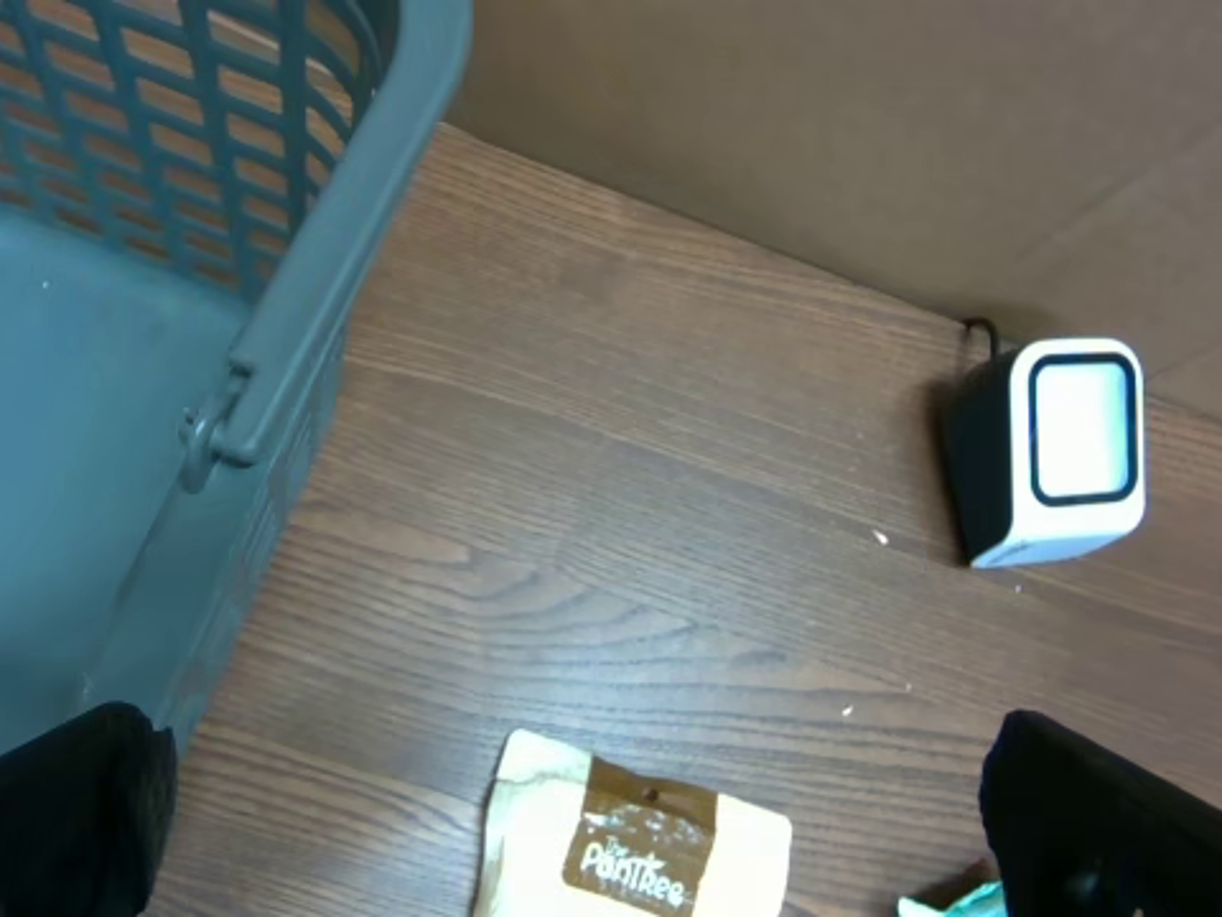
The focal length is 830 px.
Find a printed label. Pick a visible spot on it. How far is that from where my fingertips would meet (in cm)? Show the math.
Where the fingertips would meet: pixel (551, 754), depth ≈ 9.5 cm
Printed label: pixel (642, 839), depth ≈ 40.4 cm
Ahead = object depth - fingertip depth = 40.4 - 9.5 = 30.9 cm
Right of the fingertips ≈ 4.2 cm
Down from the fingertips ≈ 15.2 cm
Straight-line distance = √(ahead² + right² + down²) = √(30.9² + 4.2² + 15.2²) = 34.7 cm
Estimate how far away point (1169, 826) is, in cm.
6.7
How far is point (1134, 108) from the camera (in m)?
0.393
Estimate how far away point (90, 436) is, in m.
0.411
